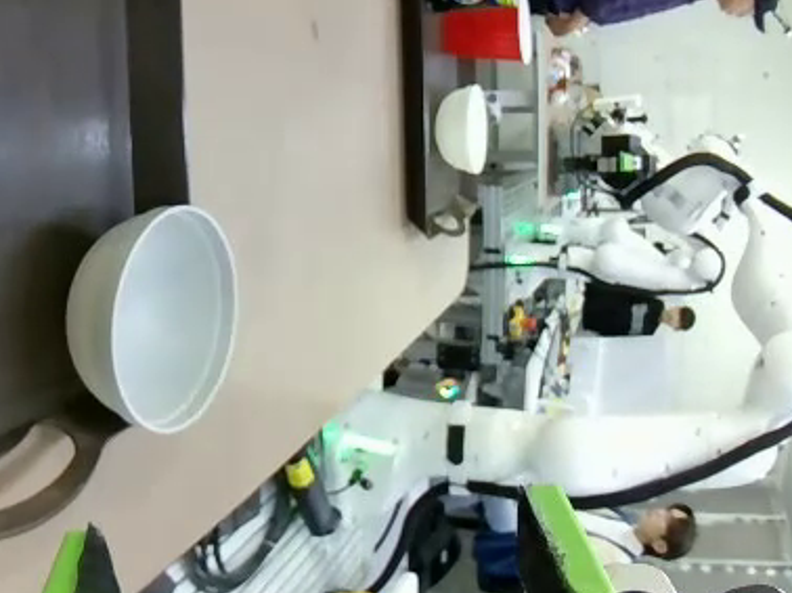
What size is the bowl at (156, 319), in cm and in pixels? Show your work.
Real size ~ 11.0 cm
Edges: (151, 210), (151, 430)
Apparent size = 430 - 210 = 220 px
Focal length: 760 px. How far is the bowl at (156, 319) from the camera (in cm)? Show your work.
Distance from the camera = focal length * real size / apparent size = 760 * 11.0 / 220 = 38.0 cm
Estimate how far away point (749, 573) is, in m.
3.813
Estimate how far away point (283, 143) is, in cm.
55.9
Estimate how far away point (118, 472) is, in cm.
40.6
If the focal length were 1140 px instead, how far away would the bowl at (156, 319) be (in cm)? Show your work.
Distance from the camera = focal length * real size / apparent size = 1140 * 11.0 / 220 = 57.0 cm
